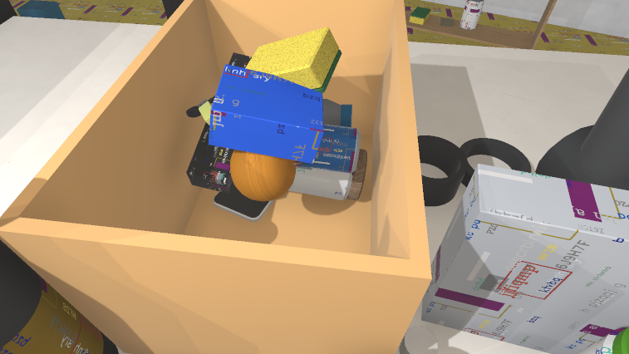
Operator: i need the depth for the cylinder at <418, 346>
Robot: 36.4 centimeters.
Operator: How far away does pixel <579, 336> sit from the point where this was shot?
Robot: 34.9 centimeters.
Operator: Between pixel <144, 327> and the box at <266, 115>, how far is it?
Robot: 21.0 centimeters.
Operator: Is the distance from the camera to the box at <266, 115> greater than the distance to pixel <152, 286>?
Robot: Yes.
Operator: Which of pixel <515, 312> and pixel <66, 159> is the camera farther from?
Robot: Pixel <515, 312>.
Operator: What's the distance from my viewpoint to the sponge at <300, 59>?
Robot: 36.6 centimeters.
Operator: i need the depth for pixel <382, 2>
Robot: 45.8 centimeters.
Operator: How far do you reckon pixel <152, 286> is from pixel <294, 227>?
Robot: 24.9 centimeters.
